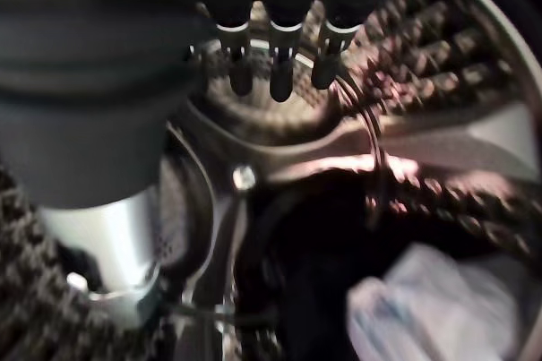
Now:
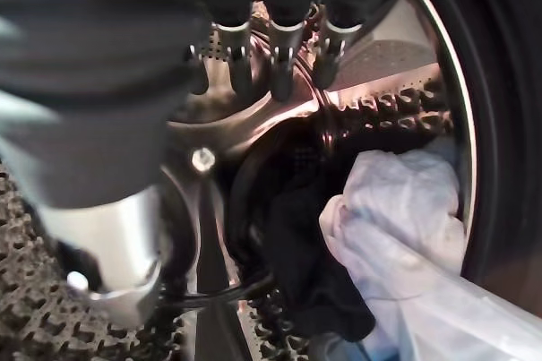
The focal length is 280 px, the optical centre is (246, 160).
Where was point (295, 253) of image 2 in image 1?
[312, 320]
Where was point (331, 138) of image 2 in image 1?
[377, 203]
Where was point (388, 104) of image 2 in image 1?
[456, 197]
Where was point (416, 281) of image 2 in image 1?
out of view
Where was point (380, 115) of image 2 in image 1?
[443, 204]
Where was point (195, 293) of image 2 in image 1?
[189, 301]
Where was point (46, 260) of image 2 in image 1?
hidden
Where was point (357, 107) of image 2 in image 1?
[417, 185]
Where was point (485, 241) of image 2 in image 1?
out of view
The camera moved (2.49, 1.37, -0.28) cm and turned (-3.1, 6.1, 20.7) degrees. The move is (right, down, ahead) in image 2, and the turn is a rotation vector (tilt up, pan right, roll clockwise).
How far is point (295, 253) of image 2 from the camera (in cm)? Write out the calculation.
Match in image 1: (312, 320)
Lens distortion: small
Corrected for the turn = (312, 320) rotated by (3.1, -6.1, -20.7) degrees = (327, 270)
Parallax in x = 327 − 295 = 32 px
Pixels from centre = 327 − 246 = 81 px
Depth = (focal length × move right − pixels from centre × move ahead) ÷ parallax = (280 × 2.49 − 81 × (-0.28)) ÷ 32 = (697.2 − (-22.68)) ÷ 32 = 719.88 ÷ 32 = 22.5 cm
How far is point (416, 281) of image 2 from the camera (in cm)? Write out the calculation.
Match in image 1: out of view, so can't triangulate
Depth ≈ 16.0 cm
